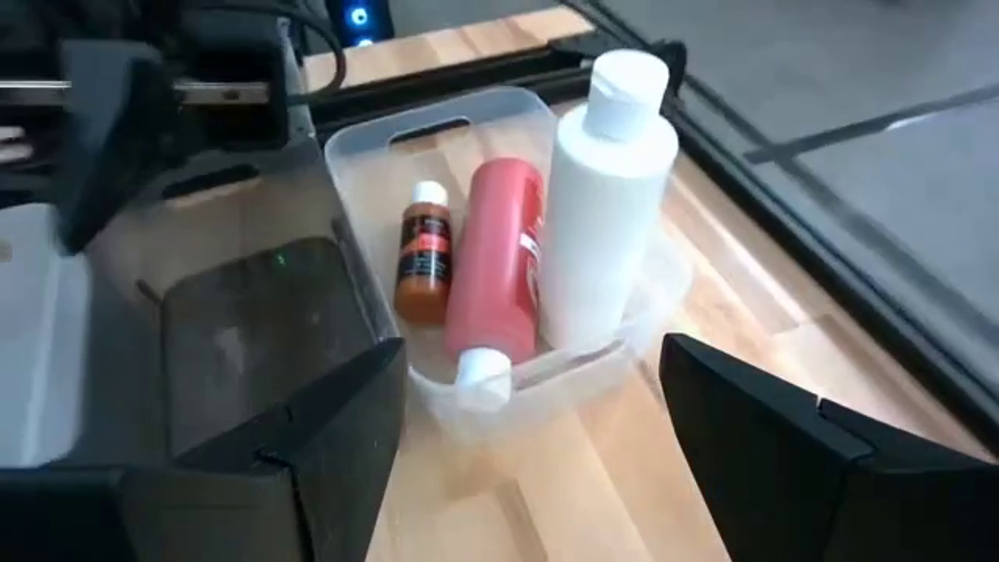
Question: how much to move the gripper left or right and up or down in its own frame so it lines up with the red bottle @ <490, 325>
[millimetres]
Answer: 14 mm to the left and 58 mm down

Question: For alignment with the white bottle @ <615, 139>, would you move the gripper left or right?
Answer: right

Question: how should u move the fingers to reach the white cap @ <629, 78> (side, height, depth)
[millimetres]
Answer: 37 mm to the right, 58 mm up and 98 mm forward

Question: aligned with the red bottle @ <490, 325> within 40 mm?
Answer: no

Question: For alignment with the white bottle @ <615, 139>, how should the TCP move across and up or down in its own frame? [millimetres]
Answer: 34 mm to the right and 37 mm up

